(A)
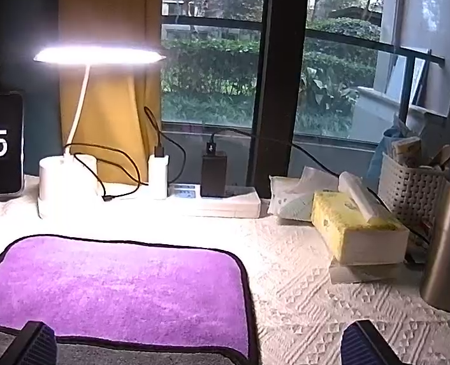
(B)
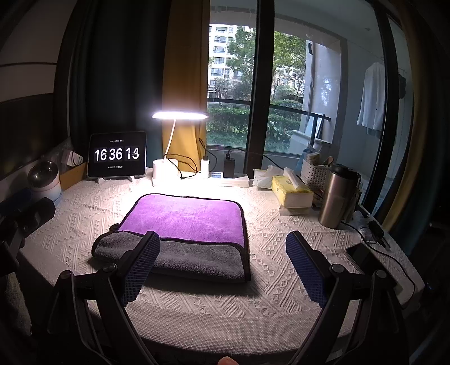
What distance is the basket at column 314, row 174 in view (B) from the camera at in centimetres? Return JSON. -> {"estimate_cm": 55.0}
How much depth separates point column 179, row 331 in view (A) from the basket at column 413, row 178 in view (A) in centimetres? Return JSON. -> {"estimate_cm": 20.9}
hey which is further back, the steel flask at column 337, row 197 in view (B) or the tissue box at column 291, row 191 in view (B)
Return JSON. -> {"estimate": "tissue box"}
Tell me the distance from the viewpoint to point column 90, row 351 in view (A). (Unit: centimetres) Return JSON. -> {"estimate_cm": 30.0}
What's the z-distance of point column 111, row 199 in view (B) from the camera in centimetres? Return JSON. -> {"estimate_cm": 45.3}
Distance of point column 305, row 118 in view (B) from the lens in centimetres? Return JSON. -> {"estimate_cm": 216.9}
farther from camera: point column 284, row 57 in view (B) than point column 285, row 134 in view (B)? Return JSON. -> {"estimate": false}
